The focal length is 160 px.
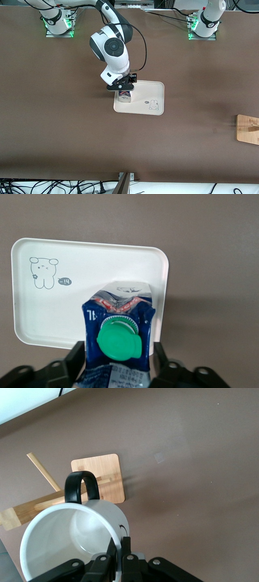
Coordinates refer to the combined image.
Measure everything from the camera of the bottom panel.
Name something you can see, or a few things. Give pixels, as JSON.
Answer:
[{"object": "rack peg", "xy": [52, 503]}]

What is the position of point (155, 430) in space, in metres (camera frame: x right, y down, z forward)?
(0.075, -0.168, 0.467)

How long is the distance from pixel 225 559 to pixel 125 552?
20.72 inches

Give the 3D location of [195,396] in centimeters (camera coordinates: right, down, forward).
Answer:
(18.3, -25.4, 43.6)

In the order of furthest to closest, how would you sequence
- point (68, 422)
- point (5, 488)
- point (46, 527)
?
point (5, 488) > point (68, 422) > point (46, 527)

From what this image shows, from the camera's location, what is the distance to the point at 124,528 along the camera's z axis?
17.6 centimetres

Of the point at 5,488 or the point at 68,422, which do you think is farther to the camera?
the point at 5,488

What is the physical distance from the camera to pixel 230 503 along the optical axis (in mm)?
475

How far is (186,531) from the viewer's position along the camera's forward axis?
20.06 inches

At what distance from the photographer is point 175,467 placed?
47.9 cm

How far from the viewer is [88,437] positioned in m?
0.498

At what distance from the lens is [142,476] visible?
0.498 m

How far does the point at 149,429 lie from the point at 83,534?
1.210 ft

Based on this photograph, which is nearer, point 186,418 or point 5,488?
point 186,418

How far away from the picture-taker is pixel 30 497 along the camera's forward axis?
567 mm

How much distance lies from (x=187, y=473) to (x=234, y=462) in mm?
134

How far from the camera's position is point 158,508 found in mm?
509

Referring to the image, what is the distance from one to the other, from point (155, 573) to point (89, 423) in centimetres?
48.6
